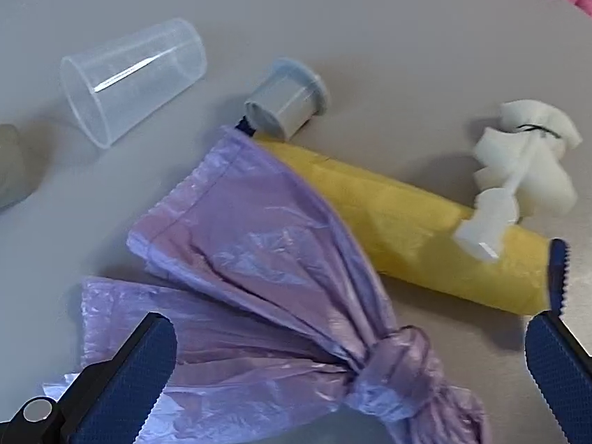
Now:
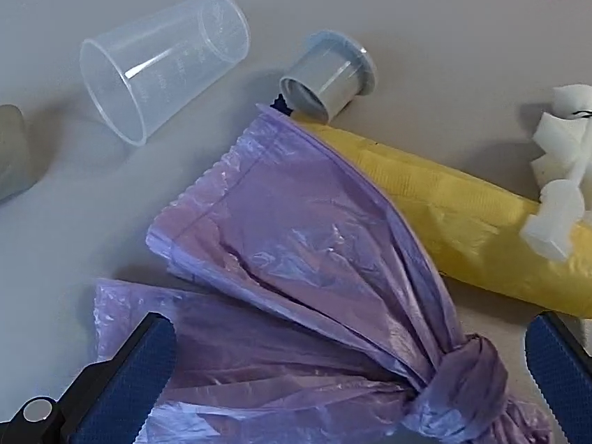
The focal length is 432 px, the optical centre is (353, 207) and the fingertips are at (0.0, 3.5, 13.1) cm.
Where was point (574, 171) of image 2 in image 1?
[510, 180]
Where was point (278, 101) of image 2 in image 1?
[242, 122]
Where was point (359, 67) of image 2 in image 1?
[313, 91]
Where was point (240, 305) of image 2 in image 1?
[205, 298]
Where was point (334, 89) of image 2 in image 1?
[291, 111]
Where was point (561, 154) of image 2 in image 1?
[498, 165]
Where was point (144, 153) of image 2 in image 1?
[119, 161]
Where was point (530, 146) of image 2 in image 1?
[473, 159]
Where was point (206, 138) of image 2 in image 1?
[181, 155]
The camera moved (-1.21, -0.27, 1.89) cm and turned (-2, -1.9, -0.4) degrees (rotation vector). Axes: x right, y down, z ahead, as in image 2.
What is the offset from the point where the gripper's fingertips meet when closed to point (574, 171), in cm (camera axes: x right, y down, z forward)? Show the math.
Same point in image 1: (510, 180)
Lens distortion: too large to triangulate
Estimated depth: about 13.9 cm
Right of the camera: about 7.8 cm
Down from the camera: about -1.3 cm
Offset = (right, down, depth) - fingertips = (7.8, -1.3, 13.9) - (0.0, 3.5, 13.1) = (7.8, -4.8, 0.8) cm
Would the fingertips close on that exact spot? no
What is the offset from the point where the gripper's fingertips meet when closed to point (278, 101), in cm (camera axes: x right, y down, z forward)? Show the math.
Same point in image 1: (242, 122)
Lens distortion: too large to triangulate
Estimated depth: about 15.3 cm
Right of the camera: about -2.7 cm
Down from the camera: about -3.9 cm
Offset = (right, down, depth) - fingertips = (-2.7, -3.9, 15.3) - (0.0, 3.5, 13.1) = (-2.7, -7.4, 2.2) cm
Would the fingertips close on that exact spot? no
